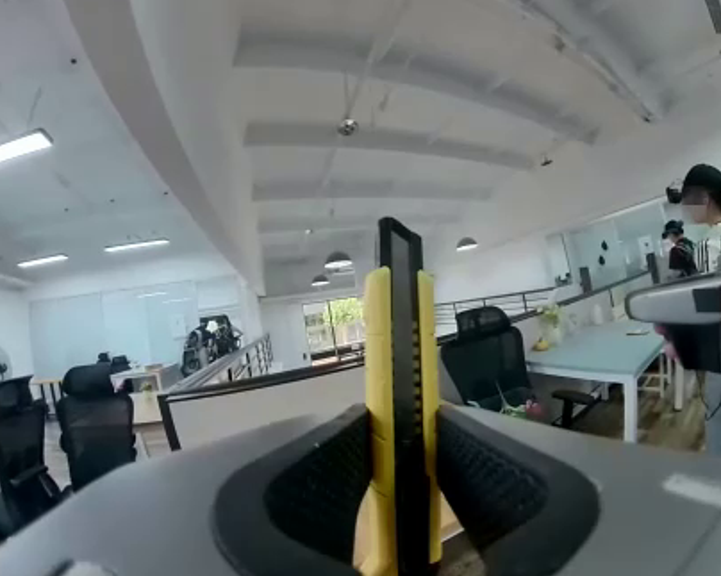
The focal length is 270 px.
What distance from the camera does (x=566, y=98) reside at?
2760 millimetres

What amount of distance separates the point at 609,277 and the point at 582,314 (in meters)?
4.997

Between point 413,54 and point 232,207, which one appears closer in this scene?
point 413,54

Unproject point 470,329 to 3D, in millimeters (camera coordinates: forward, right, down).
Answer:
(1361, 586, 227)

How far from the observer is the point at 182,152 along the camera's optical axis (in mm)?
1223

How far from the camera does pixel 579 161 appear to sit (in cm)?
421.1

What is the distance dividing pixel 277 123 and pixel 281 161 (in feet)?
2.865

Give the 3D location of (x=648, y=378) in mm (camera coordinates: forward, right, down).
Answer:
(1765, 2925, 1005)

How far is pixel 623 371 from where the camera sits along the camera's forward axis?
0.908 metres

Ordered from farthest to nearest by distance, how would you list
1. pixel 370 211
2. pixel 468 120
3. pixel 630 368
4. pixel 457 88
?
1. pixel 370 211
2. pixel 468 120
3. pixel 457 88
4. pixel 630 368

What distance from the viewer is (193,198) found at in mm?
1718

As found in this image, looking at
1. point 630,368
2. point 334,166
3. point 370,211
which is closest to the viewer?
point 630,368

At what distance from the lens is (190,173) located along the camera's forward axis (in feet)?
4.686

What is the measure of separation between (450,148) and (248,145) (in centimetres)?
330.1

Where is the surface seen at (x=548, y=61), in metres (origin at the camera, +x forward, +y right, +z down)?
(2.142, 2.157, -2.789)

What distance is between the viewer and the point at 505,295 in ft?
19.595

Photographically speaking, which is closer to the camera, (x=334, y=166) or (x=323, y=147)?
(x=323, y=147)

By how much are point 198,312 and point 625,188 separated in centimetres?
902.4

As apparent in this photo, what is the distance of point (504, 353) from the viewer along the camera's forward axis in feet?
4.448

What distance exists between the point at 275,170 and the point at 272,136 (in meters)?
0.977

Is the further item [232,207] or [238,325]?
[238,325]

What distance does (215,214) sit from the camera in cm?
206.4

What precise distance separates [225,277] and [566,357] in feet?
19.801
